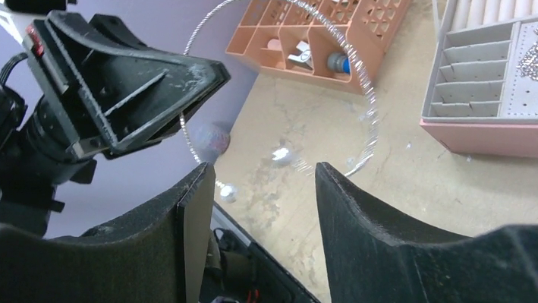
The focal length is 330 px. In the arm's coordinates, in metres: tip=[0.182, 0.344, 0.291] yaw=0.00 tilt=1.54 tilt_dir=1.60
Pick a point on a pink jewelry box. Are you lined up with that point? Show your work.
Pink jewelry box: pixel (495, 112)
Going straight down, the gripper lands at: (482, 271)
Error right in the picture ≈ 0.073 m
Error up in the picture ≈ 0.108 m
Picture right, in the arm's axes = (cos(yaw), sin(yaw)) = (cos(0.00), sin(0.00)) = (1.000, 0.000)
Picture up, in the arm's axes = (-sin(yaw), cos(yaw)) = (0.000, 1.000)
Move = error right × picture right + error up × picture up = 0.073 × (1.000, 0.000) + 0.108 × (0.000, 1.000) = (0.073, 0.108) m
Target = tip + move = (0.182, 0.344) + (0.073, 0.108) = (0.255, 0.452) m
Distance to move = √(0.073² + 0.108²) = 0.130 m
Lined up (within 0.02 m)? 0.130 ≥ 0.02, so no
